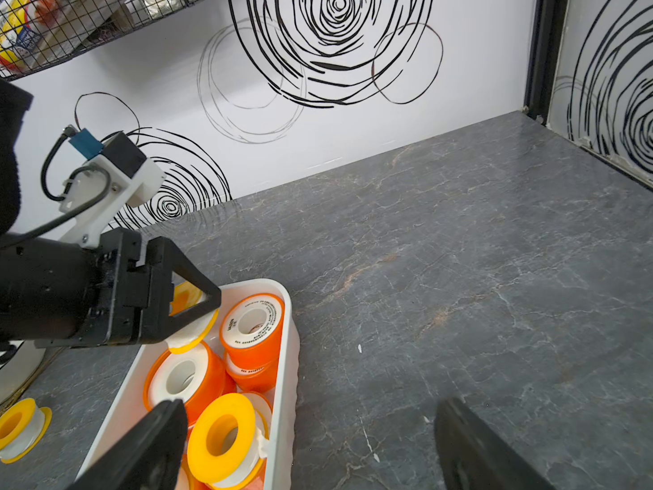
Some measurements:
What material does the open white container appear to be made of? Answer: The open white container appears to be made of plastic.
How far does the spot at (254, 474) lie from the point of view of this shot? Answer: Approximately 22.0 cm
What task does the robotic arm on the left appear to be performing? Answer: Handling spools at a container
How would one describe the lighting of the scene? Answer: Bright and fairly even
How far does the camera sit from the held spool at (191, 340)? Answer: Approximately 25.4 cm
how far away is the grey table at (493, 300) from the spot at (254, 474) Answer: Approximately 25.7 cm
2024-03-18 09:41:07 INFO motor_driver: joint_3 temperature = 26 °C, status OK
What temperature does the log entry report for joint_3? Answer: 26 °C
